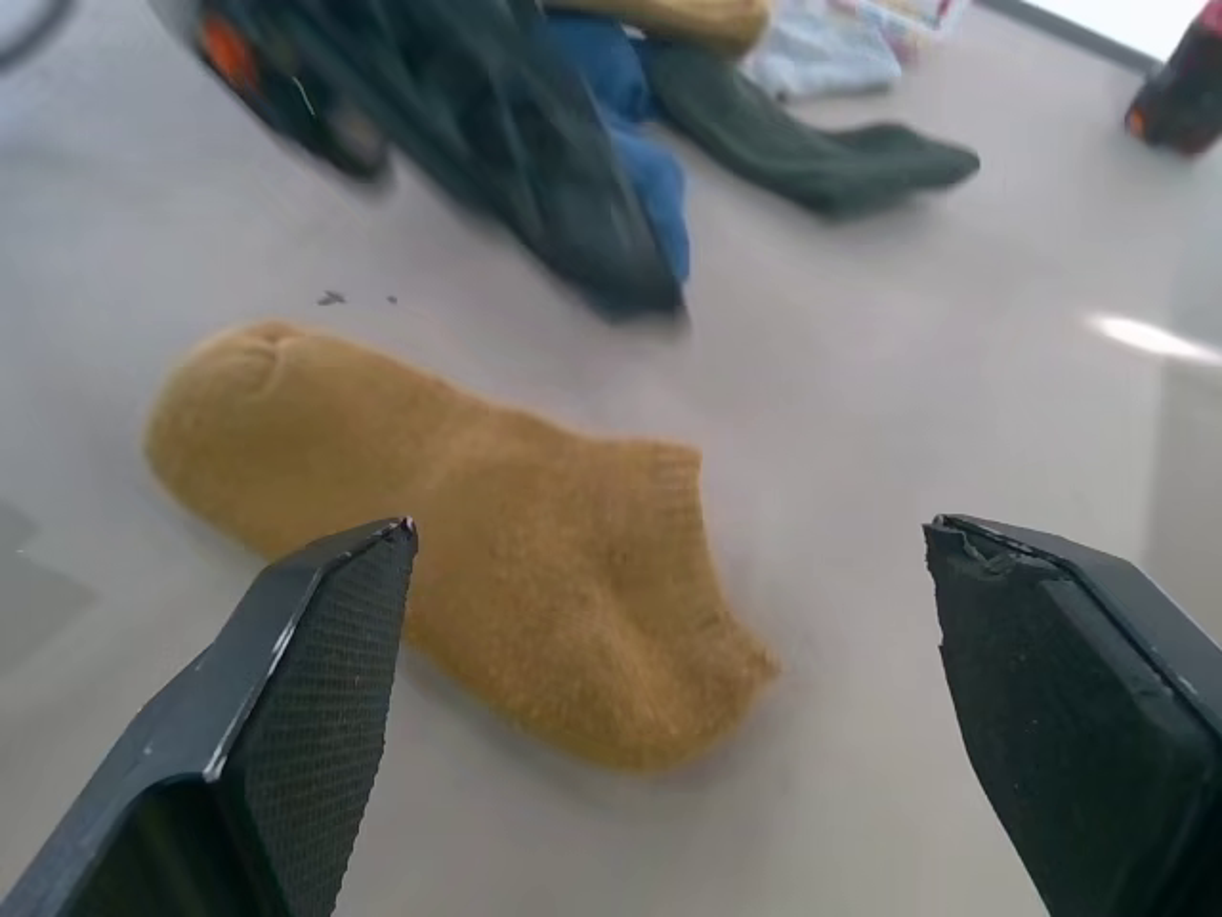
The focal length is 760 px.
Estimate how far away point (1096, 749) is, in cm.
6.4
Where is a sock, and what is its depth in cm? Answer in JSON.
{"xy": [497, 556], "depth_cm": 18.7}
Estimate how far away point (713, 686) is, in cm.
18.0
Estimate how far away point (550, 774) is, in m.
0.17
